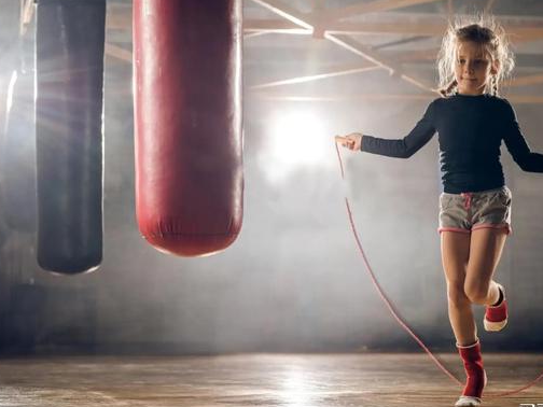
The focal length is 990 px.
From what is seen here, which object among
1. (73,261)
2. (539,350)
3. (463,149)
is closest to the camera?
(463,149)

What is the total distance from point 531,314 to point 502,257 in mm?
647

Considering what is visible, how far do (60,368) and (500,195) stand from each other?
3.86 metres

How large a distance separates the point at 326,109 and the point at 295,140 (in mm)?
462

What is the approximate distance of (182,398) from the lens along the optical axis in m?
4.15

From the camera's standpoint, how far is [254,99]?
9782 millimetres

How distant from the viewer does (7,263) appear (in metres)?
9.54

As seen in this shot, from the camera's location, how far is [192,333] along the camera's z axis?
9789 mm

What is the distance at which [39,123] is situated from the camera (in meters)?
5.09

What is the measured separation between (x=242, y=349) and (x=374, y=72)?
10.1 ft

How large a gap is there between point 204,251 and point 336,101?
20.9 feet

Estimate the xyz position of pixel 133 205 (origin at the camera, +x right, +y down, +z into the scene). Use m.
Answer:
(-1.36, 0.02, 9.74)

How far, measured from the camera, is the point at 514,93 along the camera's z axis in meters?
9.98

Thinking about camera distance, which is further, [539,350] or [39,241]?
[539,350]

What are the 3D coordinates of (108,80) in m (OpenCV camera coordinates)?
(-1.59, -1.21, 9.68)

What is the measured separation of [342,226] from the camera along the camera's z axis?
9.95 meters

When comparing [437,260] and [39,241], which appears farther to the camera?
[437,260]

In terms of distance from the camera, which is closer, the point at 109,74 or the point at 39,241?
the point at 39,241

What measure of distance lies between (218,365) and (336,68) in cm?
311

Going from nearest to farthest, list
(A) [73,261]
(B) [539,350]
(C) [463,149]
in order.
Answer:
(C) [463,149], (A) [73,261], (B) [539,350]

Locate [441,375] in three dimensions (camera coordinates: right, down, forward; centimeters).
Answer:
(98, 99, 568)

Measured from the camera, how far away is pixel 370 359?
7832 millimetres

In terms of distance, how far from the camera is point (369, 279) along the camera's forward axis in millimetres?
9966
